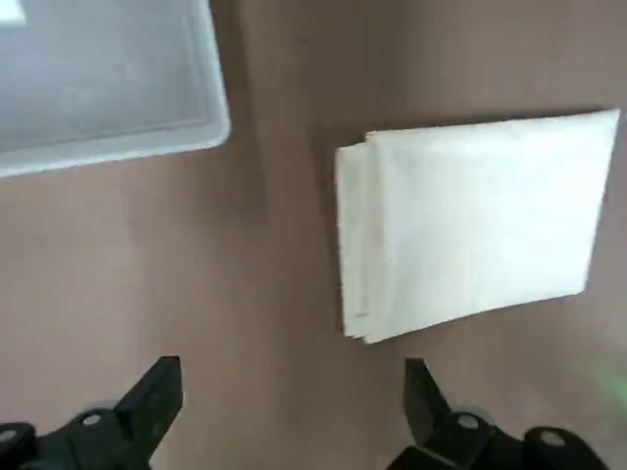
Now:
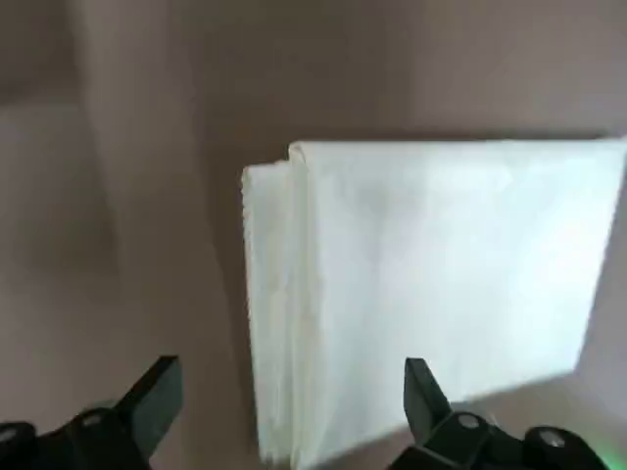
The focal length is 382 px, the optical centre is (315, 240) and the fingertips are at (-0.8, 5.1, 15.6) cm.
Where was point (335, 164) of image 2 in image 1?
[395, 143]
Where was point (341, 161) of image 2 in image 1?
[398, 141]
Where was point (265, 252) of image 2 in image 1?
[350, 199]
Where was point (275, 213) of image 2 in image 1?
[356, 175]
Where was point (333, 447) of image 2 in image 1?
[395, 331]
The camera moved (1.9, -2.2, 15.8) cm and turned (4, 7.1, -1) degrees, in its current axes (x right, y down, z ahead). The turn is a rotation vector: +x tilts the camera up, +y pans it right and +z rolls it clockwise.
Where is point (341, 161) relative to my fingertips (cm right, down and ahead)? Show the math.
In image 1: (398, 141)
Lens distortion: small, but the shift is too small to rely on once the turn is undone
Depth by eye: about 24.6 cm
Right of the camera = (x - centre x) * depth / focal length = (341 - 315) * 24.6 / 382 = 1.7 cm
Down from the camera = (y - centre y) * depth / focal length = (161 - 240) * 24.6 / 382 = -5.1 cm
From the fingertips = (right, down, depth) - fingertips = (1.7, -5.1, 24.6) - (-0.8, 5.1, 15.6) = (2.5, -10.2, 9.0) cm
Between the fingers? no
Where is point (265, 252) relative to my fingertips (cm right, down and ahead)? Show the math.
In image 1: (350, 199)
Lens distortion: small
Corrected for the turn = (350, 199) rotated by (-4, -7.1, 1) degrees = (303, 226)
Parallax in x = 303 - 265 = 38 px
Pixels from centre = 303 - 315 = -12 px
Depth = (focal length * move right - pixels from centre * move ahead) / parallax = (382 * 1.9 - (-12) * 15.8) / 38 = (725.8 - (-189.6)) / 38 = 915.4 / 38 = 24.1 cm
Right of the camera = (x - centre x) * depth / focal length = (265 - 315) * 24.1 / 382 = -3.2 cm
Down from the camera = (y - centre y) * depth / focal length = (252 - 240) * 24.1 / 382 = 0.8 cm
From the fingertips = (right, down, depth) - fingertips = (-3.2, 0.8, 24.1) - (-0.8, 5.1, 15.6) = (-2.4, -4.3, 8.5) cm
Between the fingers? no
